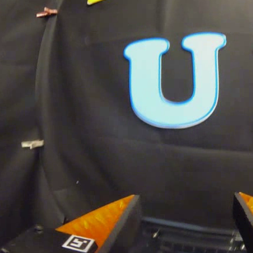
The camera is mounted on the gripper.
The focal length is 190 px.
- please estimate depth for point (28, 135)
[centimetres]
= 86
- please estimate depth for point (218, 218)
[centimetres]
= 53
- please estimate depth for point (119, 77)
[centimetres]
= 65
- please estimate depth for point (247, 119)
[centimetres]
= 44
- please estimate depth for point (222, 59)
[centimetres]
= 45
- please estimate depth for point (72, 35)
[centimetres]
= 77
